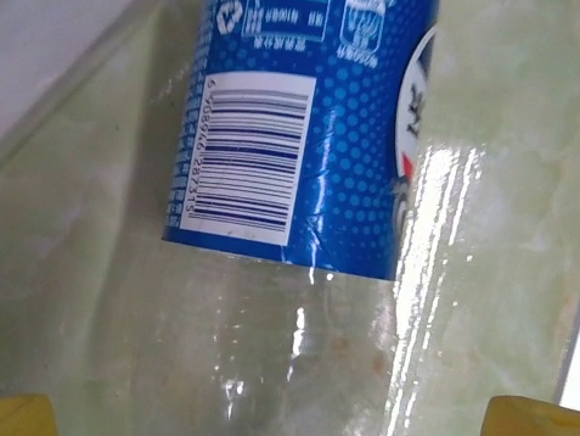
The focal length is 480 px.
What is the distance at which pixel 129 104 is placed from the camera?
0.147 metres

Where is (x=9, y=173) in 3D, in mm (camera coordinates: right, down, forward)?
(-86, -14, 142)

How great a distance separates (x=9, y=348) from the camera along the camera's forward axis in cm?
13.9

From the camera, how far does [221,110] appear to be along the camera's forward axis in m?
0.097

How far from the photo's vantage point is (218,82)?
0.323ft

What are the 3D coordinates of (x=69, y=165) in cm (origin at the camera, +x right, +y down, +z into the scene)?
(-6.8, -1.6, 14.4)

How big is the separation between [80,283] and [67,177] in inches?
1.30

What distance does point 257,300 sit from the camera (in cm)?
14.7

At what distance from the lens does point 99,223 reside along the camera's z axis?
0.144 meters

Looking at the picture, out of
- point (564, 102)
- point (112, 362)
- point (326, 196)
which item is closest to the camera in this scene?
point (326, 196)

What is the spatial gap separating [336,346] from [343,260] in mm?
64

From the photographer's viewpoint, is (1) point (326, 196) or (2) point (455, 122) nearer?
(1) point (326, 196)

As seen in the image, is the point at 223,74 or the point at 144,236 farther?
the point at 144,236

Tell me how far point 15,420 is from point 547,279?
0.507 feet

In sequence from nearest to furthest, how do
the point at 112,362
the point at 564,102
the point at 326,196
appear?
the point at 326,196 < the point at 112,362 < the point at 564,102

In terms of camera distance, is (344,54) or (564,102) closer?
(344,54)

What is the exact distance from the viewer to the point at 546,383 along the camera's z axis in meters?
0.157

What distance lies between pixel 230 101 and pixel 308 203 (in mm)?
26

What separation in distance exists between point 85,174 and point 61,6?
0.174 feet

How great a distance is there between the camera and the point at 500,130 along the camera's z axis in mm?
160

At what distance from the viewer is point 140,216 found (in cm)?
14.6

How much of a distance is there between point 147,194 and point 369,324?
80mm

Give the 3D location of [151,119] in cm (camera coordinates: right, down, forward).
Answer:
(-4.3, -3.0, 14.8)
